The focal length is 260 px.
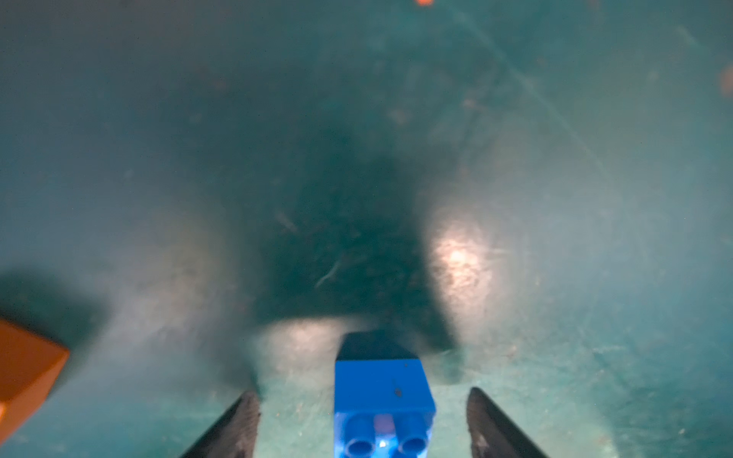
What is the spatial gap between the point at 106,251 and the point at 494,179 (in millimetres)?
105

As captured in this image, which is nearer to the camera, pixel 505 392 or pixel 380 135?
pixel 380 135

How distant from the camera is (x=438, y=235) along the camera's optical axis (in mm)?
73

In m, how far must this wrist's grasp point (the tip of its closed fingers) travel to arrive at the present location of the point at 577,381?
0.09

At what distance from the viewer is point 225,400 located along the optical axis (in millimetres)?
97

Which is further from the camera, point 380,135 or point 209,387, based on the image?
point 209,387

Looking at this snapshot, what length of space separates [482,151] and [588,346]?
0.09 meters

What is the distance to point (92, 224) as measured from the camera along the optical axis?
6.6 cm

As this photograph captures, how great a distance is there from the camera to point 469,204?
0.228 ft

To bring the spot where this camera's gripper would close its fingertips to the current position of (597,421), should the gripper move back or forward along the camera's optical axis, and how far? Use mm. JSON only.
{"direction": "forward", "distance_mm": 21}

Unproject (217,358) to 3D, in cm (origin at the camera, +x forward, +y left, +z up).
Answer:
(8.8, 5.0, -3.8)

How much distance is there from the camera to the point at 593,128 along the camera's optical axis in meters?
0.06

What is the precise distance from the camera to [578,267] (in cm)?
8.0

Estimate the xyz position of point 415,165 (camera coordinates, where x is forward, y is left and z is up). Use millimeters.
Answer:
(65, -13, 18)

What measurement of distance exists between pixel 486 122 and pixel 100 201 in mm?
96

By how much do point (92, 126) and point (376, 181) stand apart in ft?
0.21

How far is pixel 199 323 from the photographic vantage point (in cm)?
8.1

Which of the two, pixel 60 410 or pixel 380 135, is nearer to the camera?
pixel 380 135

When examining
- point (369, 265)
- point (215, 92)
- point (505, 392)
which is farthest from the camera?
point (505, 392)

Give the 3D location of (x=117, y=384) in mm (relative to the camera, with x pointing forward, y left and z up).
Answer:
(90, 86, -47)

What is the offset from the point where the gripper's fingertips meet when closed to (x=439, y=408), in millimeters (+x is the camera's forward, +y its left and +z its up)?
(11, -32, -14)

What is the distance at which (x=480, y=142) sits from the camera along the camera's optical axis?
0.06 meters

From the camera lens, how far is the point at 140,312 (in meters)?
0.08

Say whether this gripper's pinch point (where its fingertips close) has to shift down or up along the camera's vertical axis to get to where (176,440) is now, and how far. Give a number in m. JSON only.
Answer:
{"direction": "down", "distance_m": 0.026}

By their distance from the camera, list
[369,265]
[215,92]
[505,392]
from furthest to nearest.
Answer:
[505,392], [369,265], [215,92]

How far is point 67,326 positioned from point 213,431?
5.5 centimetres

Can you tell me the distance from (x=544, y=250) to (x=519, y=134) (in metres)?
0.04
